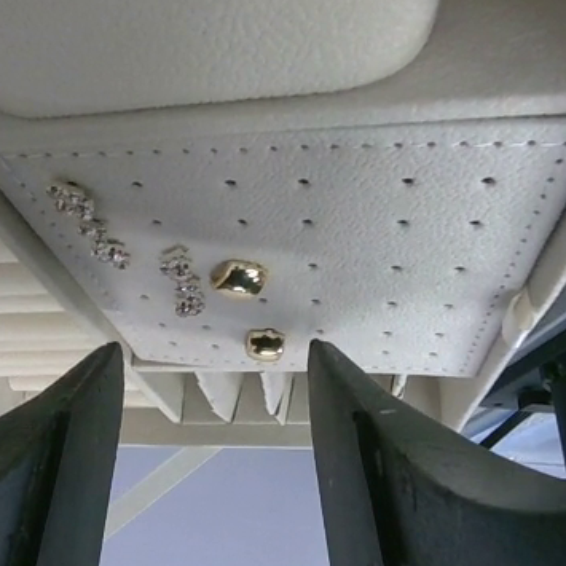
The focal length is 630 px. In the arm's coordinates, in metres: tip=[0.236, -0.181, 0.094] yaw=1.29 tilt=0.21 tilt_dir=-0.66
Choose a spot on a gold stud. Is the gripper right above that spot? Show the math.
Gold stud: at (241, 279)
Where the gripper would land: (216, 316)
Error right in the image ≈ 0.006 m
Error up in the image ≈ 0.024 m
Image right, in the arm's axes = (cos(yaw), sin(yaw)) = (cos(1.29), sin(1.29)) = (0.277, 0.961)
Image up, in the arm's axes = (-sin(yaw), cos(yaw)) = (-0.961, 0.277)
Move = error right · image right + error up · image up = 0.006 · (0.277, 0.961) + 0.024 · (-0.961, 0.277) = (-0.021, 0.012) m
New position = tip + move = (0.236, -0.181) + (-0.021, 0.012) = (0.215, -0.169) m
Distance to move = √((-0.021)² + 0.012²) = 0.024 m
Lined up (within 0.02 m)? 0.024 ≥ 0.02, so no
